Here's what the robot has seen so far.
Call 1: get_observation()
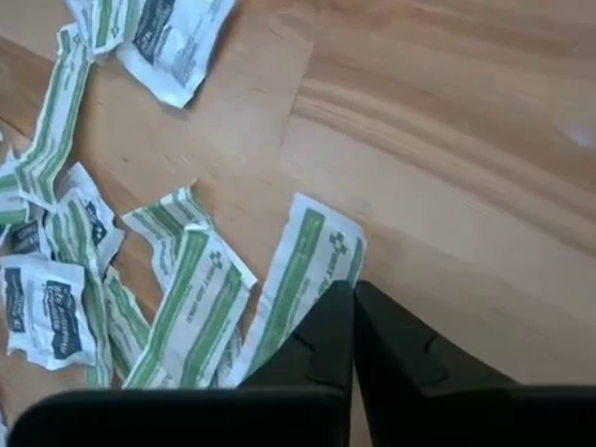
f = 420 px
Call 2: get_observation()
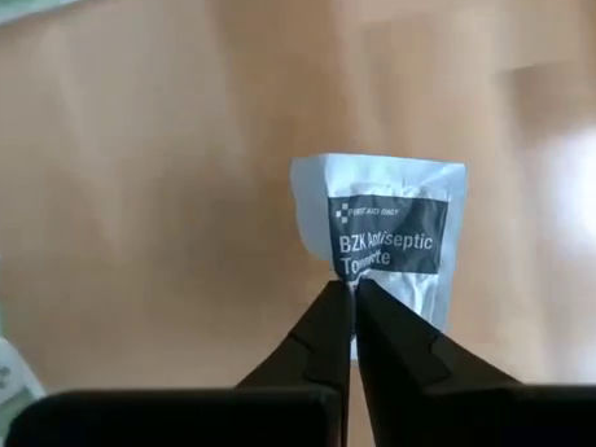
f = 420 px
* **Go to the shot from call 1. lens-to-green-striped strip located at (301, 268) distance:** 12 cm
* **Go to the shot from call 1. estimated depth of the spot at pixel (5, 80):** 24 cm
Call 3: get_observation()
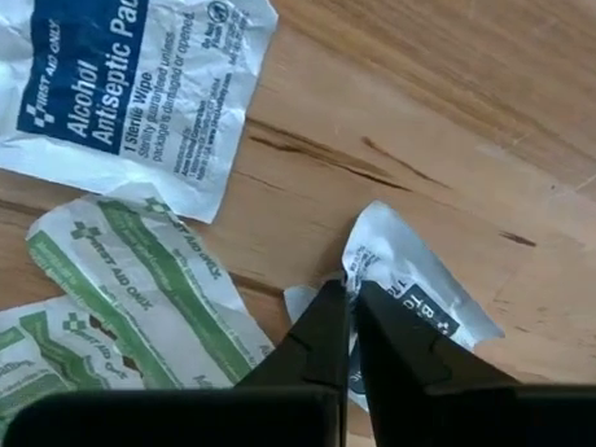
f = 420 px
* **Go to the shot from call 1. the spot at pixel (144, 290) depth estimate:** 16 cm
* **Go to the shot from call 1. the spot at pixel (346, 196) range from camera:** 11 cm
